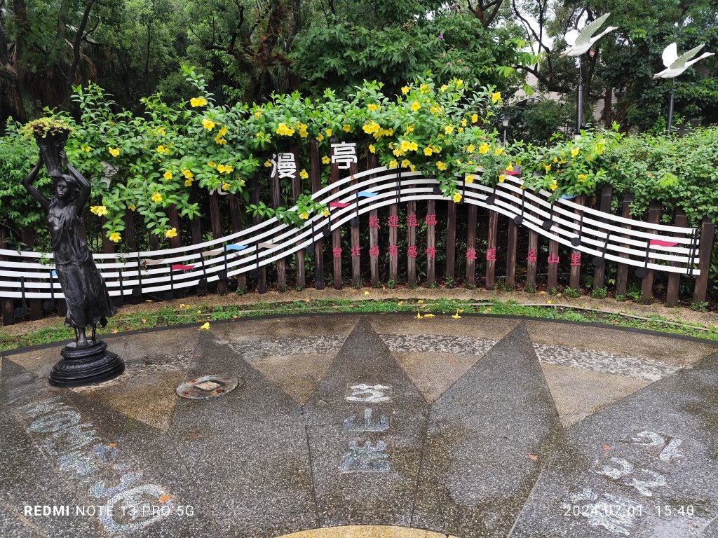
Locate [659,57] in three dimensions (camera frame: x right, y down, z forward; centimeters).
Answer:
(1001, -707, 1717)

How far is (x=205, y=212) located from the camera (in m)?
6.27

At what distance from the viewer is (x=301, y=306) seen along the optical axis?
228 inches

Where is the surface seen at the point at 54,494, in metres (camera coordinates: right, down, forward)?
(-1.51, 1.12, 2.55)

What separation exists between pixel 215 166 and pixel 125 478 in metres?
3.76

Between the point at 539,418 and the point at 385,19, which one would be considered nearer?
the point at 539,418

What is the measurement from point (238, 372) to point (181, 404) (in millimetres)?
614

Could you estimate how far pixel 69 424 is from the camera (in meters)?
3.24

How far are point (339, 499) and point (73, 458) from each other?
1525mm

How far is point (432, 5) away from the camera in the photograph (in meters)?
9.86

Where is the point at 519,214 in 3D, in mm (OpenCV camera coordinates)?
(1839, -624, 5918)

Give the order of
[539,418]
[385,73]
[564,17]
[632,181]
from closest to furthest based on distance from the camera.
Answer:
[539,418]
[632,181]
[385,73]
[564,17]

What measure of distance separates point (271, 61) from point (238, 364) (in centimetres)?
926

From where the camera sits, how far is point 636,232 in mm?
5438

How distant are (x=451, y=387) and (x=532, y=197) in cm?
301

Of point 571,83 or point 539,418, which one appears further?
point 571,83

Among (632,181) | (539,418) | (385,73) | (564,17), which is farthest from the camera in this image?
(564,17)

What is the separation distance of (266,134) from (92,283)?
266cm

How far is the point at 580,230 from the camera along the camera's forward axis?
5.73 metres

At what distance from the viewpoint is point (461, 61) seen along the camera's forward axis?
27.9 ft

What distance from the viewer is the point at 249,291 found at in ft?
20.9

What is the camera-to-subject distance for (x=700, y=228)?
526cm

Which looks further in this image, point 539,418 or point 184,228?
point 184,228
